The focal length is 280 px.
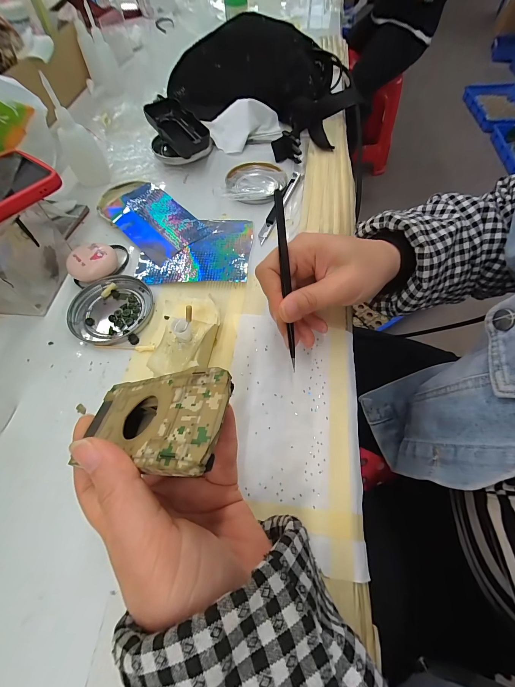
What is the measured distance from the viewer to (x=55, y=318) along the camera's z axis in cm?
27.9

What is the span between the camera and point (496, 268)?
0.284 m

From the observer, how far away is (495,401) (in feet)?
0.672

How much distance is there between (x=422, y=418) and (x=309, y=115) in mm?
437

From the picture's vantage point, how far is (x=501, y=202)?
0.942 ft

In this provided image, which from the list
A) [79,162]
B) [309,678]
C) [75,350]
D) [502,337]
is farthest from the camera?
[79,162]

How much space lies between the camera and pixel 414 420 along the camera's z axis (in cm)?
29.7

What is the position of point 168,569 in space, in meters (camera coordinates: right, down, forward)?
(-0.033, 0.084, 0.104)

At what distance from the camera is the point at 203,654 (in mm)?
89

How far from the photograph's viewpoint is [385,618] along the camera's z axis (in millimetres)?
365

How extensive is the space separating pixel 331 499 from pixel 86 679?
0.172 metres

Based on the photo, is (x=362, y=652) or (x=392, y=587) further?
(x=392, y=587)

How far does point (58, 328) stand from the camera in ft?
0.895

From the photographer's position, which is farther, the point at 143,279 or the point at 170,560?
the point at 143,279

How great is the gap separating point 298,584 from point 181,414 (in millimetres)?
83

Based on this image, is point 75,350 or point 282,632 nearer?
point 282,632

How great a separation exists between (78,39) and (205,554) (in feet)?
2.613

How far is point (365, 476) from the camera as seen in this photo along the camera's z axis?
0.481 meters

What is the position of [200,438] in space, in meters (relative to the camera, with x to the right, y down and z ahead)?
(-0.024, 0.040, 0.117)

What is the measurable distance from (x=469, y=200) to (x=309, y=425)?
26.7 centimetres

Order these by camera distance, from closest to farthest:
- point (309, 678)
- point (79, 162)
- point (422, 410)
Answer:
point (309, 678) < point (422, 410) < point (79, 162)

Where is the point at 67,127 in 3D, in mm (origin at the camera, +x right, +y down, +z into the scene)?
(-226, -256, 332)

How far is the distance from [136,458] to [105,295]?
0.216m
